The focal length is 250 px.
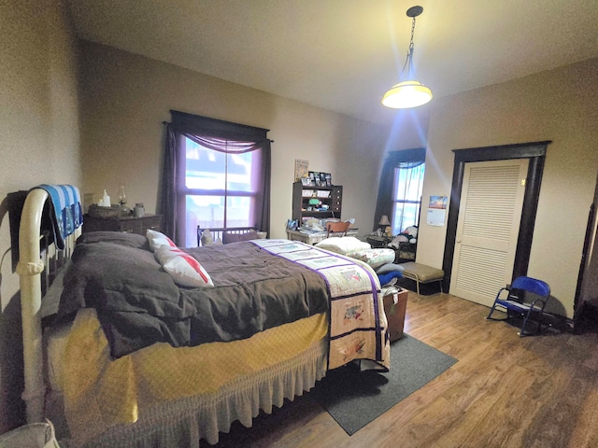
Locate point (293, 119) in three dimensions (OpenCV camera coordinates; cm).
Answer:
(-9, -172, 411)

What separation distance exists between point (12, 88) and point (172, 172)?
217 centimetres

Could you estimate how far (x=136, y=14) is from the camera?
222 centimetres

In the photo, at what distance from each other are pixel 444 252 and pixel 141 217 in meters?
4.01

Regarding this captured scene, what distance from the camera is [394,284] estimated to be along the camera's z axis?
238 centimetres

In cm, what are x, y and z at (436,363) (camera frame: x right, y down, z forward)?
(117, 119, 212)

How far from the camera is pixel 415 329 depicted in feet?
8.74

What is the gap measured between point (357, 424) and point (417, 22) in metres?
3.09

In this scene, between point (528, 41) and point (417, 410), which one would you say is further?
point (528, 41)

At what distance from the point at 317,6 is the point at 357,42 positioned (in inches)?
24.8

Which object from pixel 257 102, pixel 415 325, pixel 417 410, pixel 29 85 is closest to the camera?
pixel 29 85

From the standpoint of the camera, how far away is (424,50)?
2.55 meters

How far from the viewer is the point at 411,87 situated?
2.01m

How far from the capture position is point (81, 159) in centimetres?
268

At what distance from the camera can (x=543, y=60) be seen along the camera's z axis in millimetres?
2633

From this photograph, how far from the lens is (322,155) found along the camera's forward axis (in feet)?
14.9

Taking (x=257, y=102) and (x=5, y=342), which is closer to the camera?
(x=5, y=342)

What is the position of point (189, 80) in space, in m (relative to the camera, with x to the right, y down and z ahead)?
(-1.41, -1.84, 3.19)

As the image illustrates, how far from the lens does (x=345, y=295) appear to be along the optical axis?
1688 mm

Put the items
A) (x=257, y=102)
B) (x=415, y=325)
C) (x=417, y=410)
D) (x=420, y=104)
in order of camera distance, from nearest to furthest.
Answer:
1. (x=417, y=410)
2. (x=420, y=104)
3. (x=415, y=325)
4. (x=257, y=102)

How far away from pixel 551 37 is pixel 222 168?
376 centimetres

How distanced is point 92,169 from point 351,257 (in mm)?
2995
